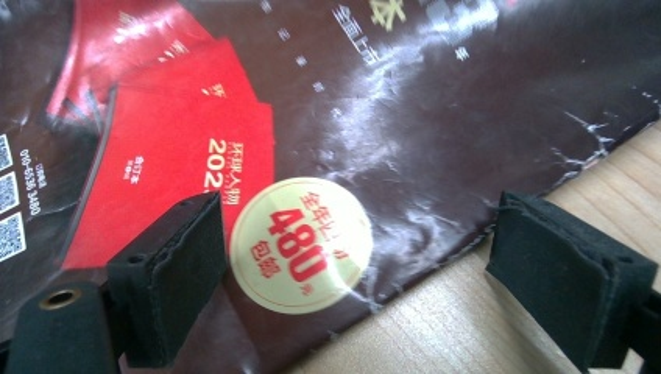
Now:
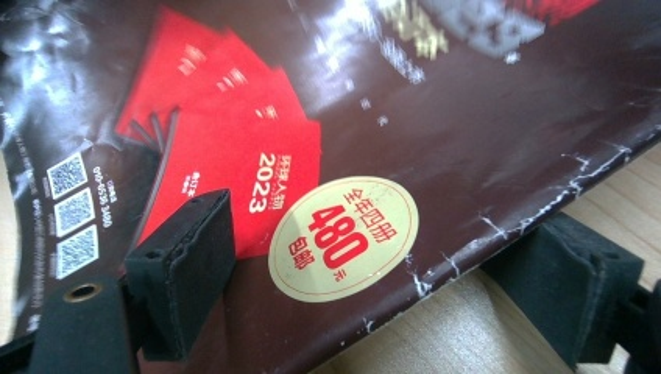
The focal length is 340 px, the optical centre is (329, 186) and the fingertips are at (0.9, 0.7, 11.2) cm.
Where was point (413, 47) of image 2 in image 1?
[369, 9]
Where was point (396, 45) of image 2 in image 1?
[351, 17]
